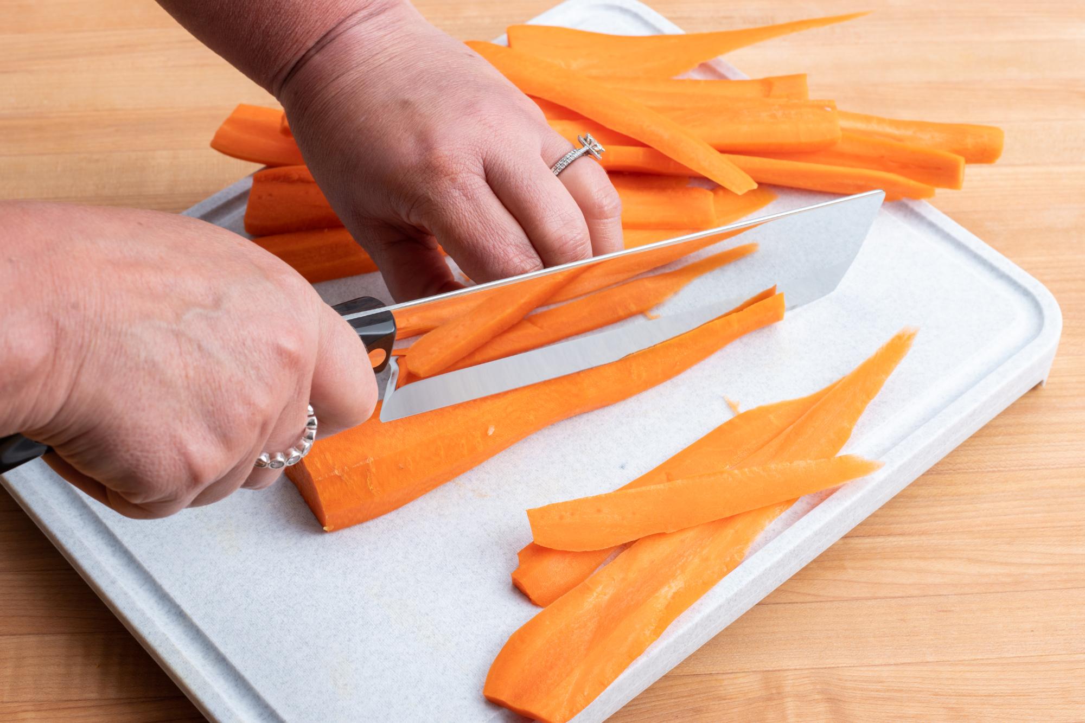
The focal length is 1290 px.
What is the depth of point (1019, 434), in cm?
47.1
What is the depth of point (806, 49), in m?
0.613
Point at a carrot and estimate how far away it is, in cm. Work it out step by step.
Location: (487, 424)
Opposite edges: (305, 498), (782, 312)
Size in pixels = sqrt((782 - 305)**2 + (498 - 312)**2) = 512 px
Physical size ~ 17.3 cm
Depth = focal length * physical size / size in pixels = 1290 * 17.3 / 512 = 43.6 cm
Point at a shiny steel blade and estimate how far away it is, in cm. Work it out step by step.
Location: (780, 261)
Opposite edges: (381, 417), (880, 204)
Size in pixels = sqrt((880 - 381)**2 + (417 - 204)**2) = 543 px
Physical size ~ 19.4 cm
Depth = focal length * physical size / size in pixels = 1290 * 19.4 / 543 = 46.1 cm
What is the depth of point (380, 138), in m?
0.428
